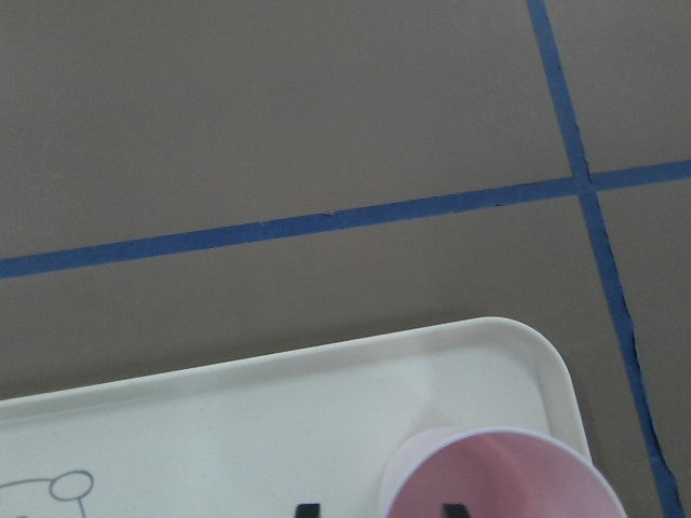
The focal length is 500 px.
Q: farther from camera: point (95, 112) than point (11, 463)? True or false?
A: true
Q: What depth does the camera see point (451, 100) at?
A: Seen from the camera, point (451, 100) lies at a depth of 26.9 cm.
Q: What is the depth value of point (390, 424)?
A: The distance from the camera to point (390, 424) is 23.1 cm.
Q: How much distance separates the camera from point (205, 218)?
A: From the viewpoint of this photo, point (205, 218) is 25.2 cm away.
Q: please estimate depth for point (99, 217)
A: From the lens, point (99, 217) is about 25.1 cm away.
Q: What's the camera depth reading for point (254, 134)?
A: The photo places point (254, 134) at a depth of 26.2 cm.
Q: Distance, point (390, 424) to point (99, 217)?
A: Measured point to point, point (390, 424) and point (99, 217) are 17.4 cm apart.
